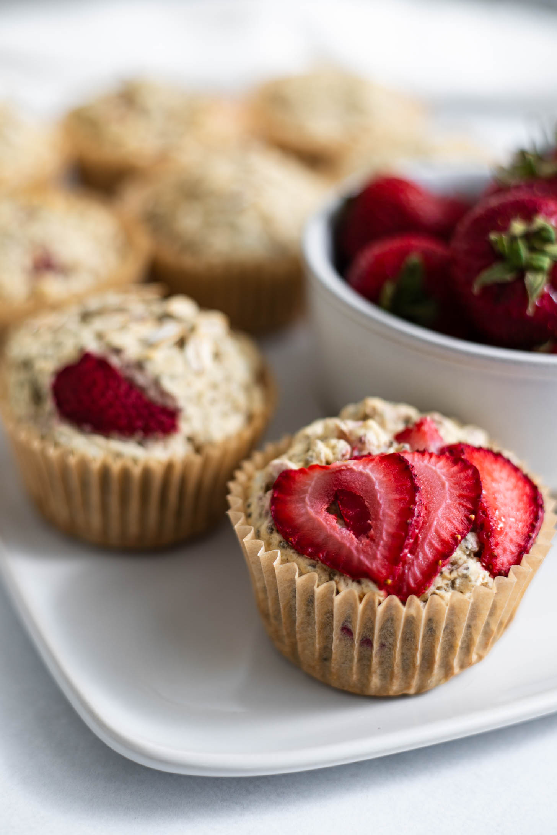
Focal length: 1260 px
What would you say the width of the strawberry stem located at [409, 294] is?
1.7 cm.
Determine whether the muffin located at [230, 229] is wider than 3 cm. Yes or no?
Yes.
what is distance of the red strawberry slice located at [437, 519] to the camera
28.2 cm.
